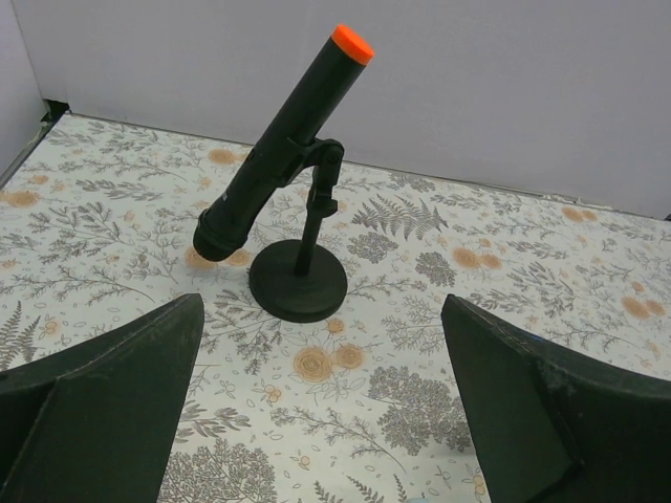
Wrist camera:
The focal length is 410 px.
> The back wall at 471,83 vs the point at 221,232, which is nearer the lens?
The point at 221,232.
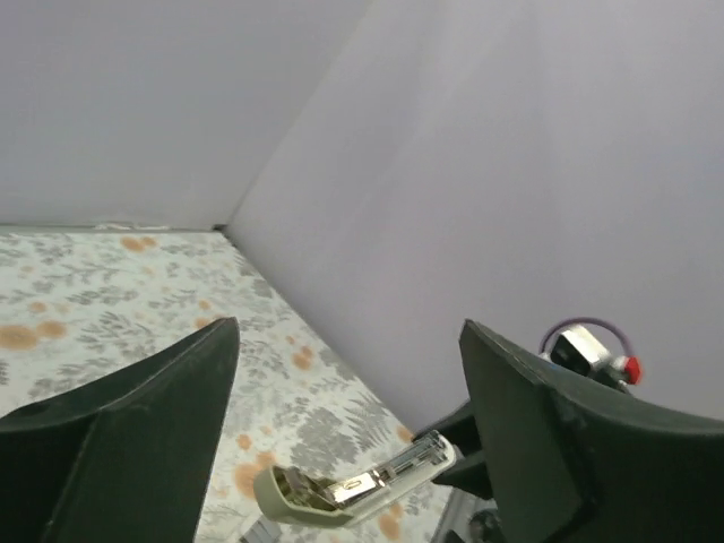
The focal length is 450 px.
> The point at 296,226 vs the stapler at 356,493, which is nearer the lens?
The stapler at 356,493.
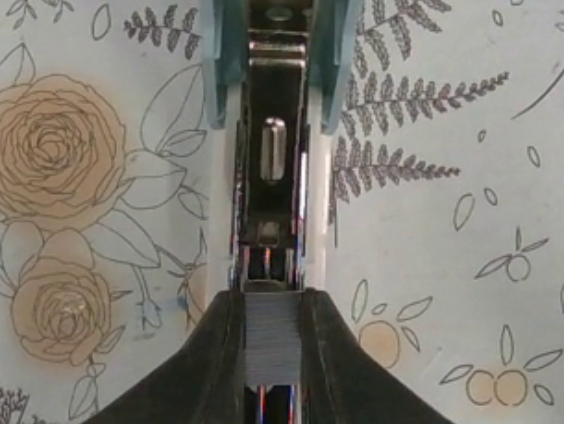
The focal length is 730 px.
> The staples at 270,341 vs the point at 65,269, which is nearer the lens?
The staples at 270,341.
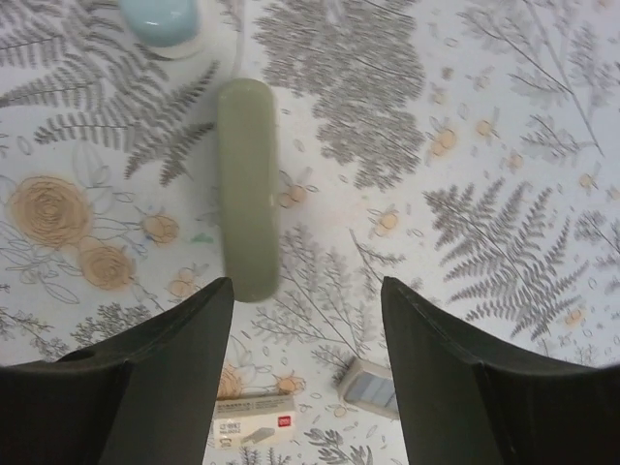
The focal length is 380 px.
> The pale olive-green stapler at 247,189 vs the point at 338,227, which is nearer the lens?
The pale olive-green stapler at 247,189.
